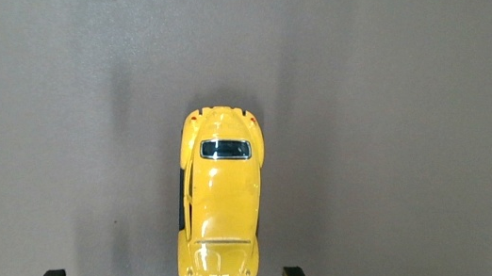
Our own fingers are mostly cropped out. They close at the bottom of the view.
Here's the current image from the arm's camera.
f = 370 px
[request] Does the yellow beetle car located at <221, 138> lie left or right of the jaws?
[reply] Right.
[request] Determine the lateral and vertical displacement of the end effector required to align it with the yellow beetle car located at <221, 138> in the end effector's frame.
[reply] Right 2.3 cm, then up 5.7 cm.
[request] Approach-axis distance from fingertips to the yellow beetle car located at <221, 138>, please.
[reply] ~3.9 cm.
